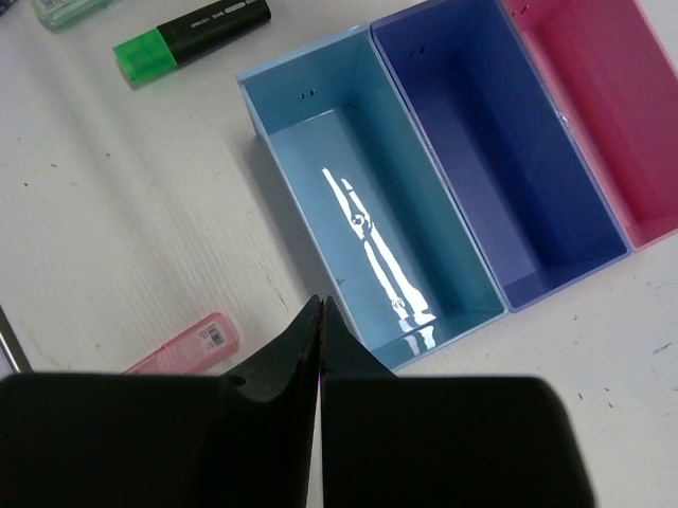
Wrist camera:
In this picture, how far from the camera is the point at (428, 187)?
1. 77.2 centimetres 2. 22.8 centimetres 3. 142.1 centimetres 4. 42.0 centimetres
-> 2
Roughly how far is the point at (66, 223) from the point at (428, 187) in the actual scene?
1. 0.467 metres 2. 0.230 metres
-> 2
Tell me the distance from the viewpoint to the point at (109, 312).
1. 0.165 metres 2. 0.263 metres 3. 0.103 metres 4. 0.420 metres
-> 2
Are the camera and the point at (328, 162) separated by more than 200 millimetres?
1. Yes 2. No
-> 1
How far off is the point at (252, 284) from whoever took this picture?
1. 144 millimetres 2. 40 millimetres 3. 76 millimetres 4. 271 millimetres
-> 4
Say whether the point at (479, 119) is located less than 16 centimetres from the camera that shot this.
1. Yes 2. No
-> 2
